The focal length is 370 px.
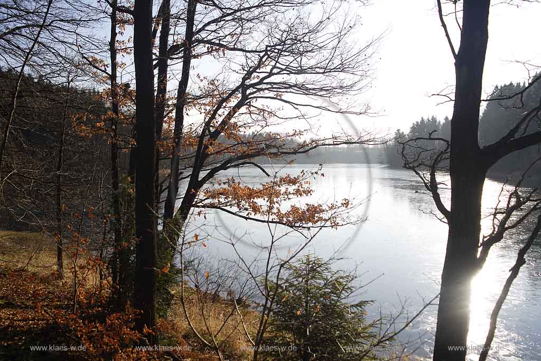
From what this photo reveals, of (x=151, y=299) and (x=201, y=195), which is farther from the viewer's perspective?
(x=201, y=195)

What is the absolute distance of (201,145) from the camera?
8898mm

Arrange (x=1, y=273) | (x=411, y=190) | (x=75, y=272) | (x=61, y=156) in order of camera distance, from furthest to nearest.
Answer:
(x=411, y=190)
(x=61, y=156)
(x=1, y=273)
(x=75, y=272)

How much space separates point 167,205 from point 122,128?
4551 mm

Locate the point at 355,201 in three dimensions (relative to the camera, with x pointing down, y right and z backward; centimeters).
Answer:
(122, 491, -2155)

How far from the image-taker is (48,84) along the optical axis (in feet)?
29.2

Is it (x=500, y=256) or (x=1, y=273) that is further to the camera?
(x=500, y=256)

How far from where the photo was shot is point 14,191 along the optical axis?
39.2ft

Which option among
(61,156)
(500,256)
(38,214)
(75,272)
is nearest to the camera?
(75,272)

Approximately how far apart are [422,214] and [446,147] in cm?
2068

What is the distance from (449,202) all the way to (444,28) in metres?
21.5

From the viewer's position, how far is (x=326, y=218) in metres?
10.3

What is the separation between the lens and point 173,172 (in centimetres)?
945

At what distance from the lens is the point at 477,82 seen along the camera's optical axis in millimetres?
3779

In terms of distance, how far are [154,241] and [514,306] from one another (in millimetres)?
11742

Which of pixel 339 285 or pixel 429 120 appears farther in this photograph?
pixel 429 120

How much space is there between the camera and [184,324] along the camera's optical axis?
295 inches

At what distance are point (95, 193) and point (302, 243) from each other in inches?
327

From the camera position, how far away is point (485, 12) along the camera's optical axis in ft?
12.4

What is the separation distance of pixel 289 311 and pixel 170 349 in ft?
5.76

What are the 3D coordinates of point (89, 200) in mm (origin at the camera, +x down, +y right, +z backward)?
(460, -4156, -8578)

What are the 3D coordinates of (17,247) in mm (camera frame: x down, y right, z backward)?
(2715, -10228, -15156)

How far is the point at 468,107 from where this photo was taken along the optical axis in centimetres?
378
